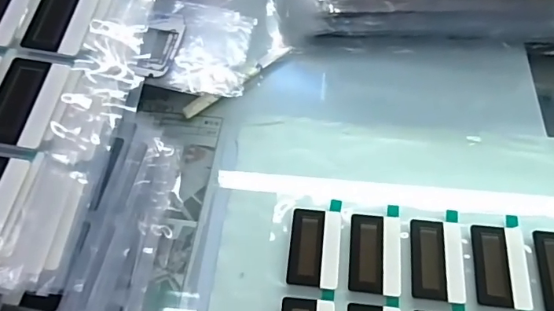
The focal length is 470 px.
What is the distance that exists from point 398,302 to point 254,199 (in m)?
0.12

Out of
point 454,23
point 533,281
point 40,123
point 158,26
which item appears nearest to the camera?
point 40,123

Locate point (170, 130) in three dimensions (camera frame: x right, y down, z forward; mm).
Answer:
(-87, -20, 386)

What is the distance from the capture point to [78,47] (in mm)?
283

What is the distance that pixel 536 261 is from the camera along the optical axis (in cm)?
31.7

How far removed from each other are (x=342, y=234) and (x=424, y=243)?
5.6cm

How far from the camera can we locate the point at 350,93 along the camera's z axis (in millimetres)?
421

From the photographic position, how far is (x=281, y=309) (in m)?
0.31

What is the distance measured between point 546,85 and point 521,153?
1489mm

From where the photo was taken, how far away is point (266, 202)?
0.35 m

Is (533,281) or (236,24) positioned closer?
(533,281)

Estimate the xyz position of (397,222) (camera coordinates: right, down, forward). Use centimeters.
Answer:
(8.5, 4.7, 33.5)

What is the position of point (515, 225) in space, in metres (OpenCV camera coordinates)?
(0.166, 0.049, 0.331)

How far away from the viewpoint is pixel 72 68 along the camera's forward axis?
278mm

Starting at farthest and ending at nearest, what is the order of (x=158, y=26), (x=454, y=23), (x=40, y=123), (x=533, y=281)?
(x=454, y=23)
(x=158, y=26)
(x=533, y=281)
(x=40, y=123)

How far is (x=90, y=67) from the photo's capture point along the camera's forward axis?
0.29 m

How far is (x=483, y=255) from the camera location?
12.58 inches

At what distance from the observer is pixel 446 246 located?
0.33 metres

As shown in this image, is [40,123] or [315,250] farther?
[315,250]

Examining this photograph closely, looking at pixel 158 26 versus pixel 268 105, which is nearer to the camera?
pixel 158 26

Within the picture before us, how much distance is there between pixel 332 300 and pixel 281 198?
8.0cm

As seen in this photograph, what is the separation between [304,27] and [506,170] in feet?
0.66

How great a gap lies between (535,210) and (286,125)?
19.5cm
